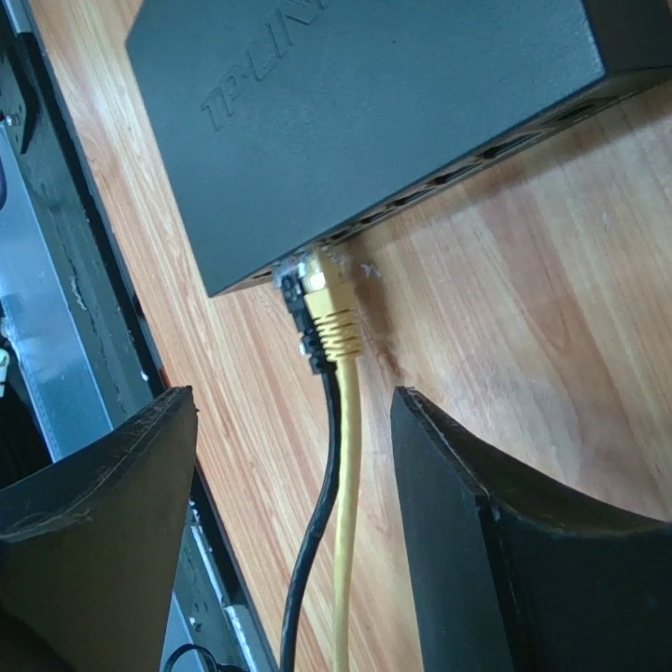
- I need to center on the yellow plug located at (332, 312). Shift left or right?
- right
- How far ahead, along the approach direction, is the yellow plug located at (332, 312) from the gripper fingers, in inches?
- approximately 1.3 in
